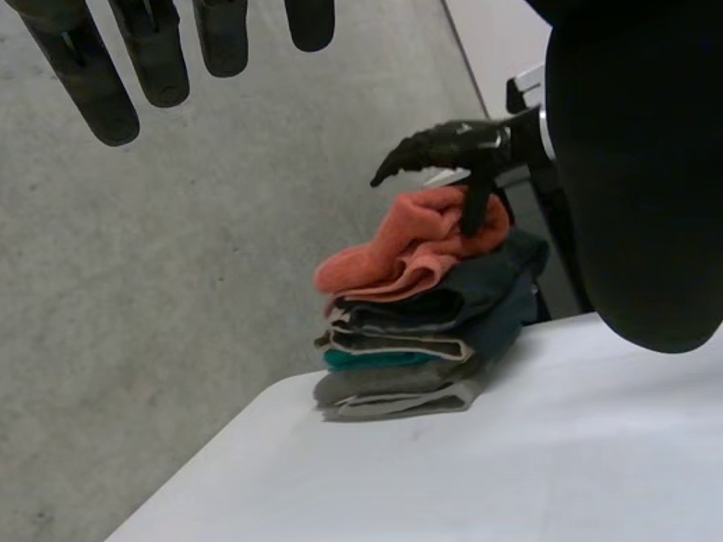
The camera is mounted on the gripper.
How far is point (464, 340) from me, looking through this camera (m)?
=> The depth is 0.599 m.
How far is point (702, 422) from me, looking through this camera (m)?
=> The depth is 0.442 m.
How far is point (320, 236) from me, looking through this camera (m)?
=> The depth is 1.249 m.
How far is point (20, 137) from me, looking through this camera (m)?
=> The depth is 0.705 m.
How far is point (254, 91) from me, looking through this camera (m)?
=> The depth is 1.177 m.
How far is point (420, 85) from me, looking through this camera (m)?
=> The depth is 2.042 m.
